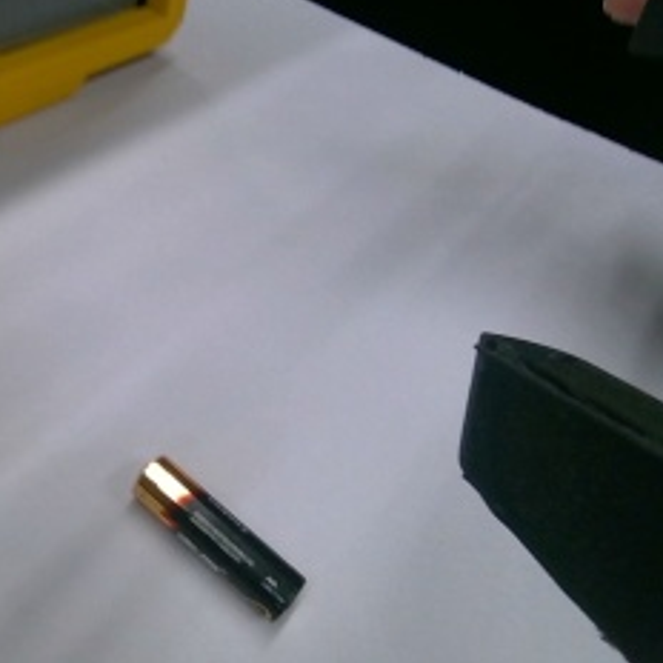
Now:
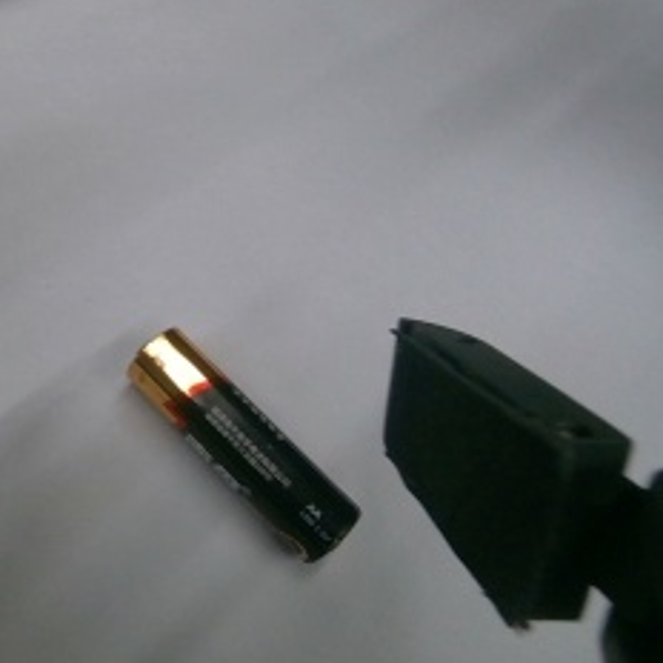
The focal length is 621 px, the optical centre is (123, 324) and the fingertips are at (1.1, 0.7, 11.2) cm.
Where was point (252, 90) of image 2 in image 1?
[211, 259]
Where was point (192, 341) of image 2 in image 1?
[178, 464]
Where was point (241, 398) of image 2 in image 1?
[214, 504]
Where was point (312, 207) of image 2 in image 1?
[265, 349]
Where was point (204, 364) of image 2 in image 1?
[187, 481]
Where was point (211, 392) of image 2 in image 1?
[194, 502]
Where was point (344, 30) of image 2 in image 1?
[276, 204]
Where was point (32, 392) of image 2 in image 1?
[59, 511]
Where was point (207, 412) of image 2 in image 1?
[191, 516]
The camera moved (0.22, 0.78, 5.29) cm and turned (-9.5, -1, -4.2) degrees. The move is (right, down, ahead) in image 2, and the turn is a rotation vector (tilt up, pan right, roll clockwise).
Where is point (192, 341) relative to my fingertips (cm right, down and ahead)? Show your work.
In image 1: (178, 464)
Lens distortion: small
Corrected for the turn = (178, 464) rotated by (9.5, 1, 4.2) degrees = (181, 363)
Parallax in y = 363 - 341 = 22 px
Pixels from centre = 363 - 324 = 39 px
Depth = (focal length · move down - pixels from centre · move ahead) / parallax = (621 · 0.78 - 39 · 5.29) / 22 = (484.38 - 206.31) / 22 = 278.07 / 22 = 12.6 cm
Right of the camera = (x - centre x) · depth / focal length = (192 - 123) · 12.6 / 621 = 1.4 cm
Down from the camera = (y - centre y) · depth / focal length = (341 - 324) · 12.6 / 621 = 0.3 cm
Offset = (right, down, depth) - fingertips = (1.4, 0.3, 12.6) - (1.1, 0.7, 11.2) = (0.3, -0.4, 1.4) cm
Would closing now pinch that exact spot? maybe
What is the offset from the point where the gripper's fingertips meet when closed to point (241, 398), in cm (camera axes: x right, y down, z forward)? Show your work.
In image 1: (214, 504)
Lens distortion: small
Corrected for the turn = (214, 504) rotated by (9.5, 1, 4.2) degrees = (213, 403)
Parallax in x = 213 - 241 = -28 px
Pixels from centre = 213 - 123 = 90 px
Depth = (focal length · move right - pixels from centre · move ahead) / parallax = (621 · 0.22 - 90 · 5.29) / (-28) = (136.62 - 476.1) / (-28) = -339.48 / (-28) = 12.1 cm
Right of the camera = (x - centre x) · depth / focal length = (241 - 123) · 12.1 / 621 = 2.3 cm
Down from the camera = (y - centre y) · depth / focal length = (398 - 324) · 12.1 / 621 = 1.4 cm
Offset = (right, down, depth) - fingertips = (2.3, 1.4, 12.1) - (1.1, 0.7, 11.2) = (1.2, 0.7, 0.9) cm
Would closing now pinch that exact spot? maybe
